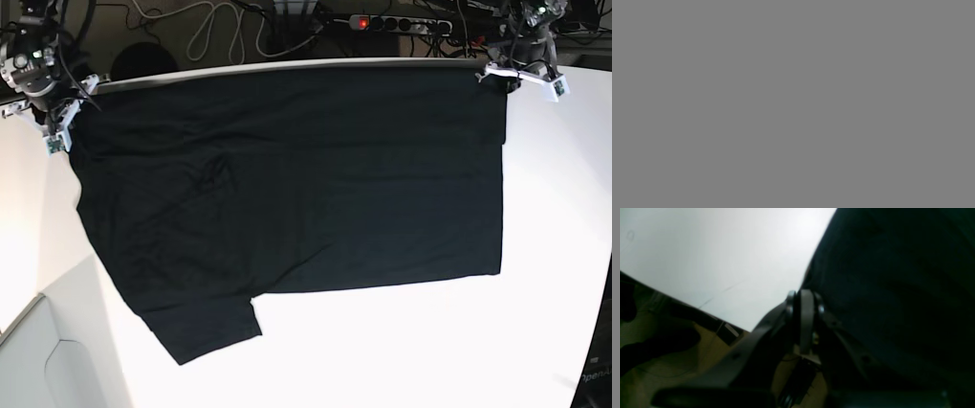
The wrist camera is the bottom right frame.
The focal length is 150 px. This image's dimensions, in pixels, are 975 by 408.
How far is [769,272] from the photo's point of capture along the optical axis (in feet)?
0.43

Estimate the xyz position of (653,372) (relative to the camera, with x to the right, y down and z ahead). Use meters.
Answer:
(-0.798, 0.337, 0.798)

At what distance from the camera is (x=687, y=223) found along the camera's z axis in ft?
0.40

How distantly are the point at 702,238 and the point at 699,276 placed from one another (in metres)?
0.03

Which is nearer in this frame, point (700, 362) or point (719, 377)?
point (719, 377)

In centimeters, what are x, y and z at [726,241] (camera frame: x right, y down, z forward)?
(-6.3, -5.7, 12.6)

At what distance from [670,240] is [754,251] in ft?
0.22

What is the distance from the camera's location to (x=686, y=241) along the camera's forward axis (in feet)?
0.40

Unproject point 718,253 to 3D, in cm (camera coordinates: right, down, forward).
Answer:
(-6.9, -4.7, 12.6)

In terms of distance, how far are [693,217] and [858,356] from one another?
158 millimetres

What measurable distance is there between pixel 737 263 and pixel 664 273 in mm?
58

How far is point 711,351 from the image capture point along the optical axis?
2.723 ft

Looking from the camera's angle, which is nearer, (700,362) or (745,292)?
(745,292)

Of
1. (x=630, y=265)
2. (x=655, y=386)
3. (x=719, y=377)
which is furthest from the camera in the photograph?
(x=655, y=386)

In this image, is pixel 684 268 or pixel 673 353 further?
pixel 673 353

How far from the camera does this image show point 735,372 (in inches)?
2.08

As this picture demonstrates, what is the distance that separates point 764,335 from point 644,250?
0.13 metres

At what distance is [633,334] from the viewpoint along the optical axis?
0.79m

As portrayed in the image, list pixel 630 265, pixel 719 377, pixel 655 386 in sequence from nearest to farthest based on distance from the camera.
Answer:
pixel 719 377
pixel 630 265
pixel 655 386

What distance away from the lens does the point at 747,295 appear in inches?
5.12

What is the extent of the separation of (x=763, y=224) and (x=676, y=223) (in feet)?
0.23

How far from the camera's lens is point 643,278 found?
0.390ft

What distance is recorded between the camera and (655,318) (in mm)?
798
